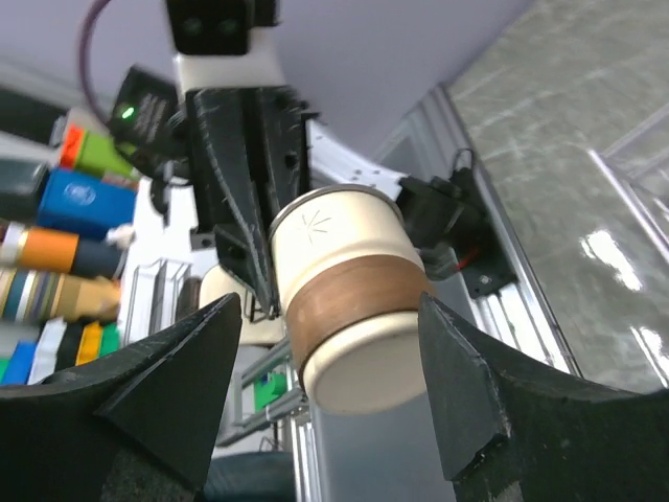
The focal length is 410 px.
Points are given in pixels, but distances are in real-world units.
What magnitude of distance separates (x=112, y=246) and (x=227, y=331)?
276.5 cm

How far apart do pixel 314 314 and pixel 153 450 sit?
82 millimetres

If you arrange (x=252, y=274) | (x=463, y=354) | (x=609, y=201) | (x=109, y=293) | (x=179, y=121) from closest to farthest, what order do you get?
(x=463, y=354), (x=252, y=274), (x=179, y=121), (x=609, y=201), (x=109, y=293)

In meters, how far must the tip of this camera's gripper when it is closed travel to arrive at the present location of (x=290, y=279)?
0.03

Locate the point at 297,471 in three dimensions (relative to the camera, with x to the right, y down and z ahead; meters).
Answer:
(-0.089, 0.435, 0.798)

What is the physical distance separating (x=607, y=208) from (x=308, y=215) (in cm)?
40.8

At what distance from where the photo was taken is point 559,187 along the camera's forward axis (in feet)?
1.65

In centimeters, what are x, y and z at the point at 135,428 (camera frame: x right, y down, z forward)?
(-3.8, 3.3, 7.4)

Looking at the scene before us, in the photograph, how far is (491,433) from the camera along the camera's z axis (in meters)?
0.07

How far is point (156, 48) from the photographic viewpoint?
0.61 meters

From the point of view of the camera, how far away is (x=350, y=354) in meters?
0.15

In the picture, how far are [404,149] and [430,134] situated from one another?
0.06 metres

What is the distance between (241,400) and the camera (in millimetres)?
1059

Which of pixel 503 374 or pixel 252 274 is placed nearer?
pixel 503 374

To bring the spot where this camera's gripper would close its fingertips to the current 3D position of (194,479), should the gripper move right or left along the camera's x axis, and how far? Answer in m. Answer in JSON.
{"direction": "left", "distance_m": 0.032}

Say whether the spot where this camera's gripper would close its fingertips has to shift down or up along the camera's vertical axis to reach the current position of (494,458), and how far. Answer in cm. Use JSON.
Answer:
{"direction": "down", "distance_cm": 1.9}

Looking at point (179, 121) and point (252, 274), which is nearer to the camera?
point (252, 274)

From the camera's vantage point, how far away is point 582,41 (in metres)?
0.52

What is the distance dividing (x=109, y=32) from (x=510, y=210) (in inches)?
24.47

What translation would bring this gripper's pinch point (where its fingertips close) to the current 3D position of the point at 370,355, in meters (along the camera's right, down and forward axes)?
(0.016, 0.021, 0.002)

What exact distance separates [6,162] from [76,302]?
0.86 m

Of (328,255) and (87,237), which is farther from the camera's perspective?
(87,237)

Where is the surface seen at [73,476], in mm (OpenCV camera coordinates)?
(-41, 35, 62)

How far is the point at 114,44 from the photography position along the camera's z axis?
0.60 m

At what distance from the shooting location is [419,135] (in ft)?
2.41

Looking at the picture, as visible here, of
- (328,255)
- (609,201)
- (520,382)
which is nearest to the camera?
(520,382)

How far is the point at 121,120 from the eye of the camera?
27.1cm
